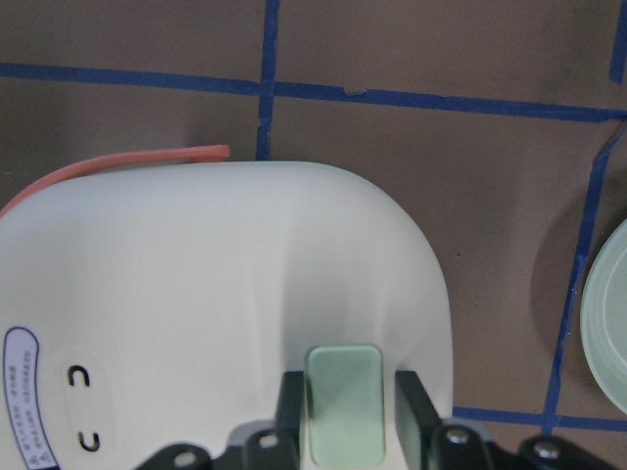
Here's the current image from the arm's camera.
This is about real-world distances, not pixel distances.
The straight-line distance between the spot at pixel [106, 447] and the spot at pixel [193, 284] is 2.9 in.
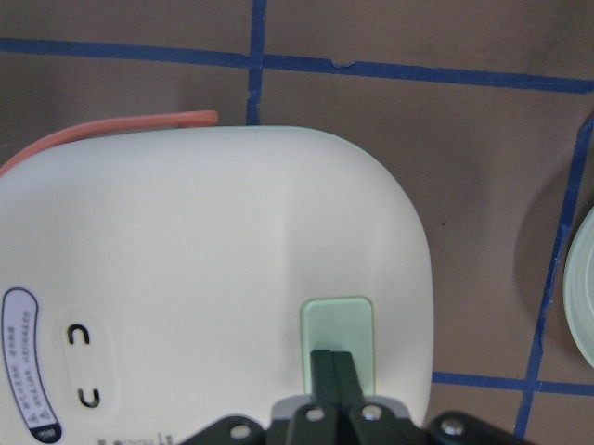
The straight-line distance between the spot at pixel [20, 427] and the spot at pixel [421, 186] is 11.0 in.
